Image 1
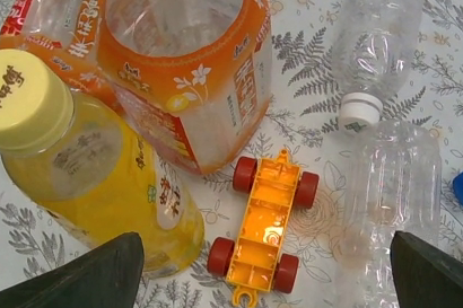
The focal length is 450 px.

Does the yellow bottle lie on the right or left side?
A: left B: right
A
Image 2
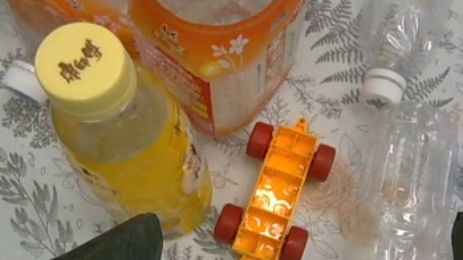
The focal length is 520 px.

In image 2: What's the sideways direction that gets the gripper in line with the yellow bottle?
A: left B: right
A
